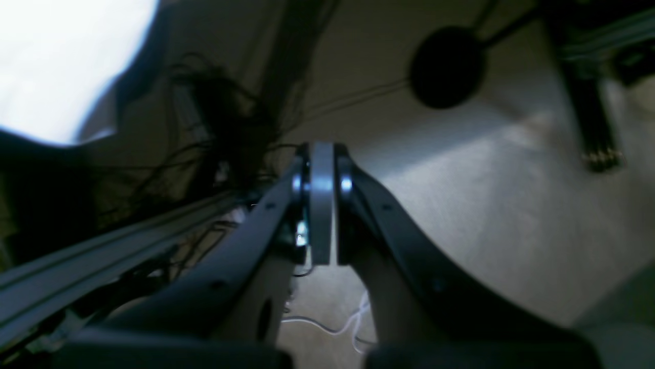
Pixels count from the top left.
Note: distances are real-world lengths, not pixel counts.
Q1. What's the length of the vector from point [277, 102] to point [570, 245]?
A1. approx 38.4in

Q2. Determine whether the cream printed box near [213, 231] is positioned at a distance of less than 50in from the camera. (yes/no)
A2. I don't see the cream printed box anywhere in the frame.

Q3. Camera distance of point [129, 196]?
A3. 33.7in or so.

Q4. Locate the floor and estimate the distance from the camera (inches).
A4. [511, 204], 32.6in

